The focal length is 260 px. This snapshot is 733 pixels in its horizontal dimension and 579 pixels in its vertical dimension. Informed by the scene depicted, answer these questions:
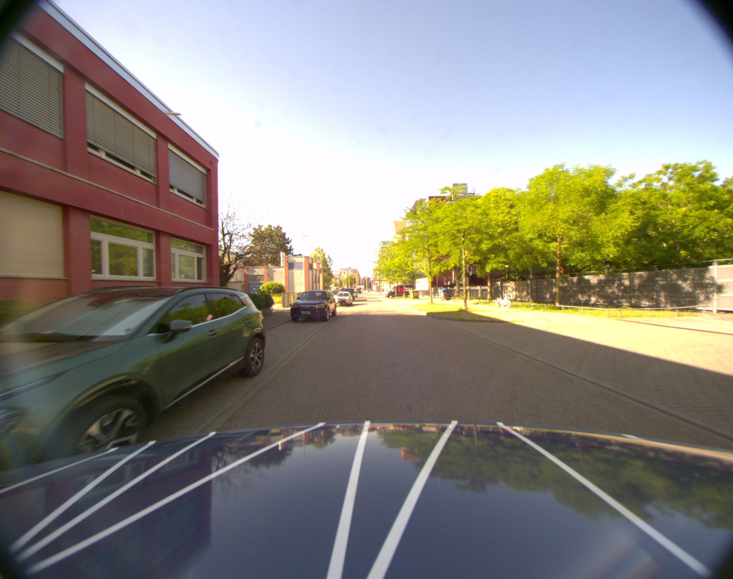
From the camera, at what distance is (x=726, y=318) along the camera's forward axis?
1019 centimetres

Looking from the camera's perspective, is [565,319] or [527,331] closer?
[527,331]

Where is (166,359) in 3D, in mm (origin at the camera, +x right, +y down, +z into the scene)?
(-2155, 719, 2759)

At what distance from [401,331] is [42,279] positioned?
1019 cm

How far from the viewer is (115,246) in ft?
27.5

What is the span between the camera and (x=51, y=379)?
78.1 inches

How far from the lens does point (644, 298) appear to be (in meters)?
15.2

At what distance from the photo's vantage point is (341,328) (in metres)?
11.1

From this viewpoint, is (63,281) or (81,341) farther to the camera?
(63,281)

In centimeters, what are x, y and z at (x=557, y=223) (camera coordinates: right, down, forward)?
(932, -340, 1265)

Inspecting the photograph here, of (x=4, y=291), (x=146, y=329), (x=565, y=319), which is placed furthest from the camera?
(x=565, y=319)

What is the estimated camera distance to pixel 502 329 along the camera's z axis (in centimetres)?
978

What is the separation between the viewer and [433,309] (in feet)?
57.8

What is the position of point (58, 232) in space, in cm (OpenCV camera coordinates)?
(-818, -158, 680)

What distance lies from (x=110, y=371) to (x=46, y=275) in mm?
7439

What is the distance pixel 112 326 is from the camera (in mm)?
2749

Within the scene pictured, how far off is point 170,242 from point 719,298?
2474 centimetres

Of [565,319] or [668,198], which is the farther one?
[668,198]

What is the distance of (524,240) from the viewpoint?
15982 millimetres

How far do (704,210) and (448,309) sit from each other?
47.2 feet

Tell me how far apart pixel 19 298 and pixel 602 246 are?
68.1ft

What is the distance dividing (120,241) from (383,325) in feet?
36.2

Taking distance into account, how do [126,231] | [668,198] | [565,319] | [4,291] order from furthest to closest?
[668,198]
[565,319]
[126,231]
[4,291]
